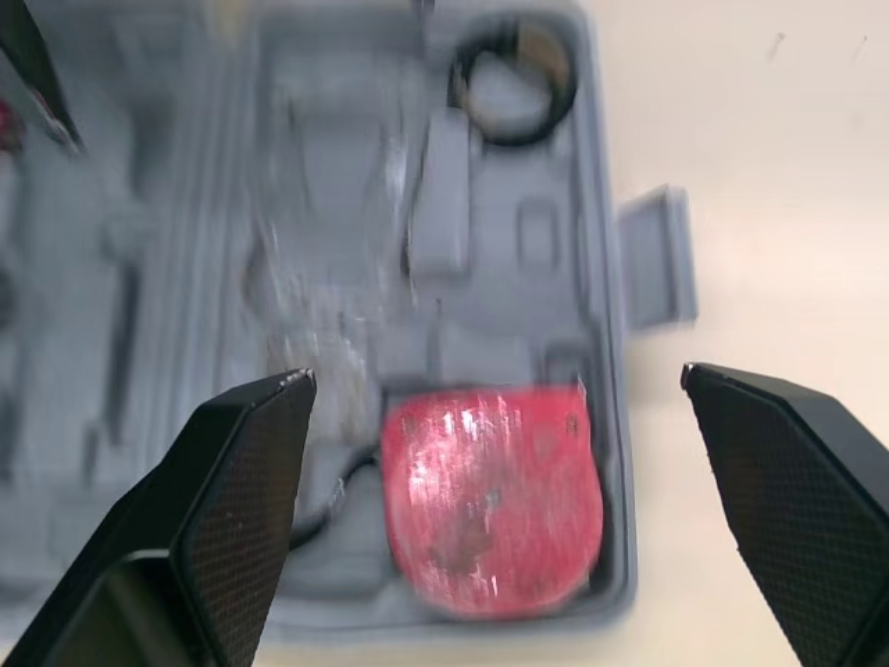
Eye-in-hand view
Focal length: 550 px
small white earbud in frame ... false
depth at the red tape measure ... 5.8 inches
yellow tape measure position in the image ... yellow tape measure not visible
